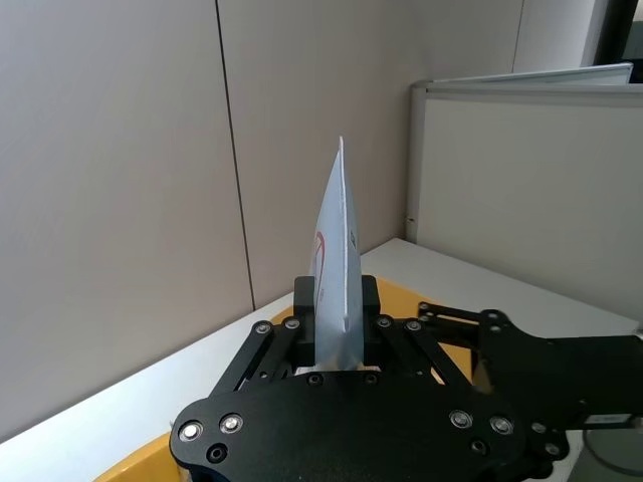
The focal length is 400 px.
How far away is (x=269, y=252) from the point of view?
729mm

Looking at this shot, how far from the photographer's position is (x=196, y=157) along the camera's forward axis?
55.0 cm

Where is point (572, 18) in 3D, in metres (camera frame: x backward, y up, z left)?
(-1.357, 0.776, -0.873)

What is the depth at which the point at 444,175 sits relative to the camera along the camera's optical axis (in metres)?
0.873

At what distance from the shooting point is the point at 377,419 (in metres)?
0.110

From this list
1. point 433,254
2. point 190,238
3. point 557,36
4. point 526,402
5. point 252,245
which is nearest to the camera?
point 526,402

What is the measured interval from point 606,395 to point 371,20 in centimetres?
69.4

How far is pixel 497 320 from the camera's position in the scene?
0.817 feet

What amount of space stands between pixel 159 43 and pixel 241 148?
7.15 inches

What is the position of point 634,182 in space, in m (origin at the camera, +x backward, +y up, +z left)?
(-0.624, 0.096, -0.501)

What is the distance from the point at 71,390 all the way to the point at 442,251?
30.23 inches

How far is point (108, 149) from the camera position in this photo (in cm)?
45.9

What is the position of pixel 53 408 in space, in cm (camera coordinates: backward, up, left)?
(-50.4, -21.4, 34.4)

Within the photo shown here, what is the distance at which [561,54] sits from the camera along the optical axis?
140.4 centimetres

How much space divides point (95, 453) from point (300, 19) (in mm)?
653

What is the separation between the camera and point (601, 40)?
5.212ft

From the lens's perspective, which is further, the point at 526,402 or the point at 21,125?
the point at 21,125

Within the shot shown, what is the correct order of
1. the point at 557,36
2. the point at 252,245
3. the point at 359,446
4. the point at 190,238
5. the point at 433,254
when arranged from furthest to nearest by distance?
the point at 557,36 > the point at 433,254 > the point at 252,245 > the point at 190,238 > the point at 359,446

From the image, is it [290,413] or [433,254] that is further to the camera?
[433,254]

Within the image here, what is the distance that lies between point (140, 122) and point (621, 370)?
0.513 meters

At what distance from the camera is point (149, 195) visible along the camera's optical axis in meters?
0.516

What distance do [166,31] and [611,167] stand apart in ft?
2.275

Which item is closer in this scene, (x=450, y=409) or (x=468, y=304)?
(x=450, y=409)
